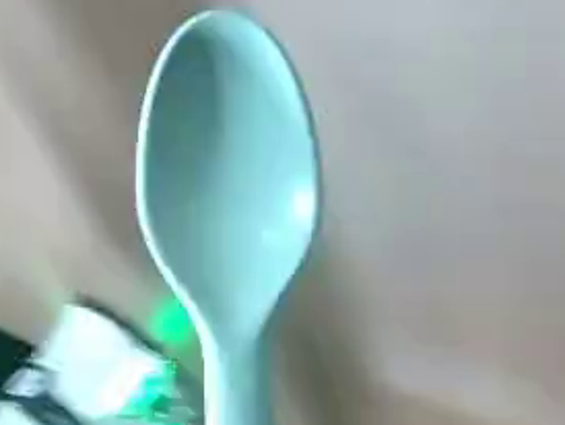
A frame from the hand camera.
Is the small spoon located at (229,174) less than 30 centimetres away from where the picture was taken? Write 1 for yes and 0 for no.
1

The surface at (207,260) is how far from the camera, in centimetres?
14.7 centimetres

Which is at a greater distance from the camera, the surface at (219,386) or the surface at (333,83)?
the surface at (333,83)

which is deeper the surface at (407,159) or the surface at (425,386)
the surface at (425,386)

Distance, the surface at (163,343) to the small spoon located at (229,174), in centimetres?
68.1 centimetres

From this vantage point, how far off is the surface at (163,343), in centimetres?
80.5 centimetres

What is the depth value of the surface at (17,27), in centimetres?
58.1 centimetres

distance from the surface at (207,260) to the surface at (425,386), in centimetres?
48.9 centimetres

